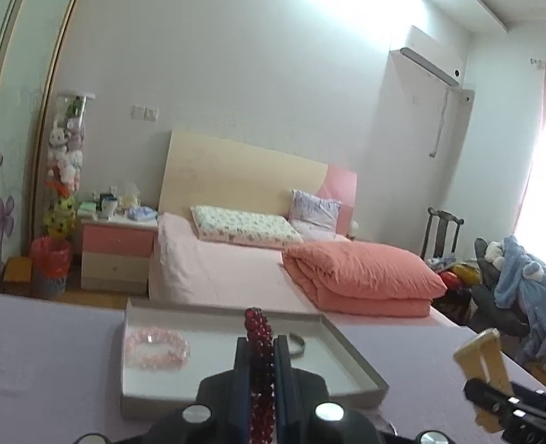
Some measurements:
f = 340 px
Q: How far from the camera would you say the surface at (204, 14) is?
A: 79.7 inches from the camera.
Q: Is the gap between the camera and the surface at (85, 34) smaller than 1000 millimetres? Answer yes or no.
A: no
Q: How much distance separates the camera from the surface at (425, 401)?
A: About 16.6 inches from the camera.
